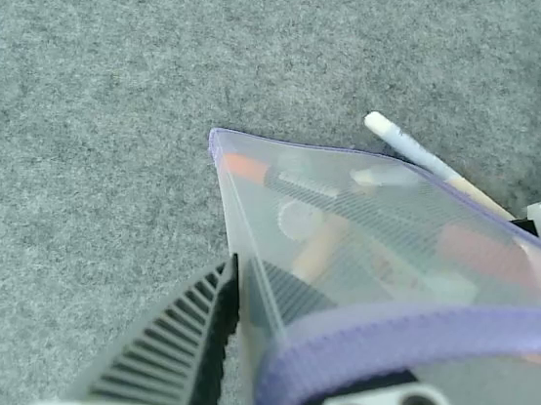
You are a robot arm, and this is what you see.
In this image, which is closer: the surface at (197, 49) or the surface at (20, 347)?
the surface at (20, 347)

Need depth of the surface at (485, 122) from the camera. Report lengths in inches.
around 11.7 in

Give the depth of the surface at (92, 248) relative to the camera. Report lengths in inches.
around 10.1 in

How far does the surface at (485, 122) sit from the surface at (154, 182), in inches?
around 8.7 in

depth from camera for the surface at (154, 182)
Report lengths in inches.
around 10.5 in

